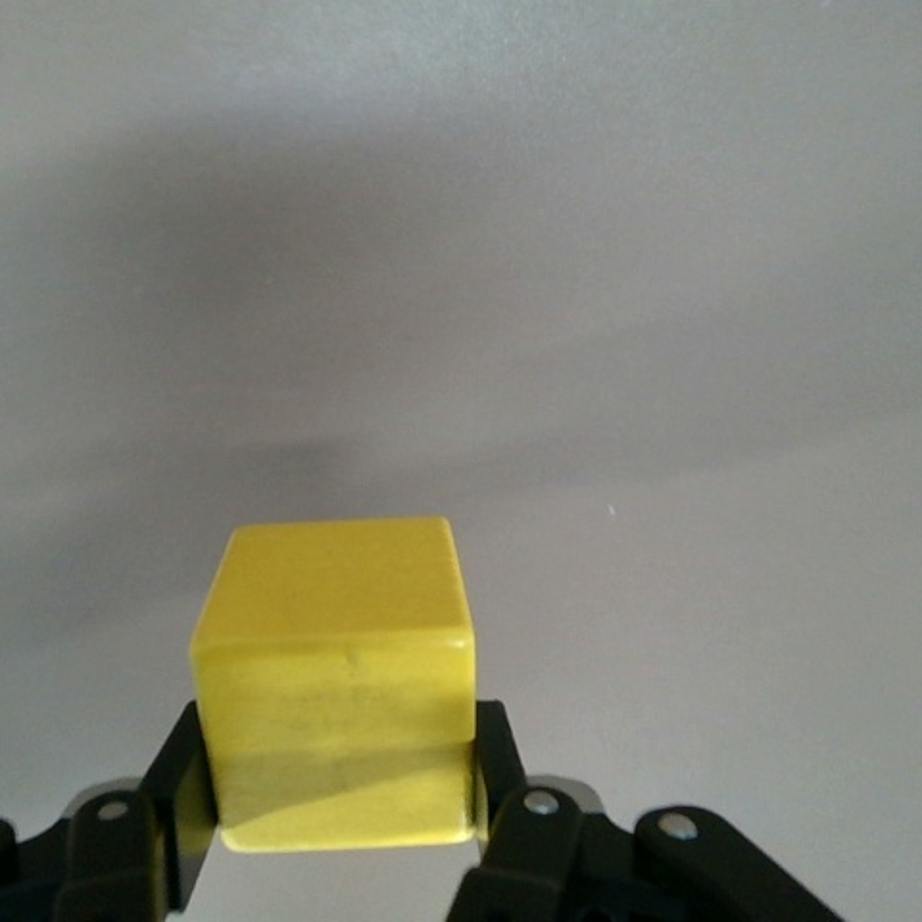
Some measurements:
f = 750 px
Would a 3.1cm slot accommodate the yellow block at (333, 652) widthwise? no
Depth of the yellow block at (333, 652) from the viewer? 12cm
